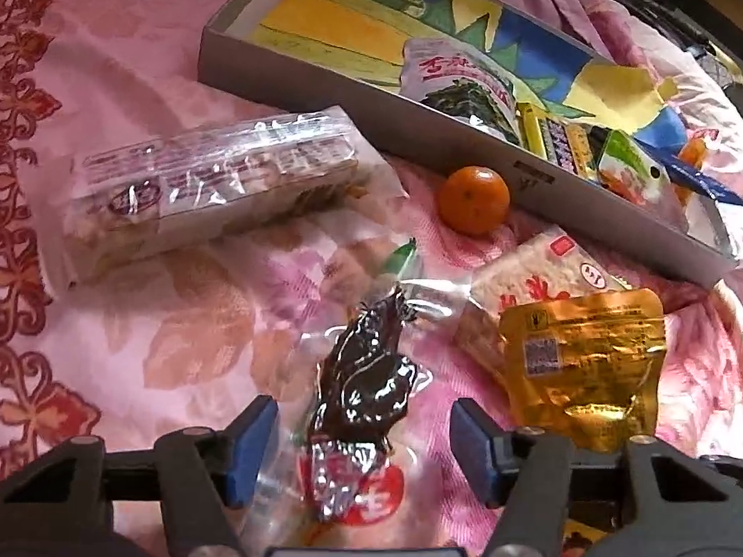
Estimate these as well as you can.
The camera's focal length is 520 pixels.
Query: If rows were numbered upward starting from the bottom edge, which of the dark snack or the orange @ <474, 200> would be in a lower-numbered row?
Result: the dark snack
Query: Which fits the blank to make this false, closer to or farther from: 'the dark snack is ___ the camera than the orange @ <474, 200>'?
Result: farther from
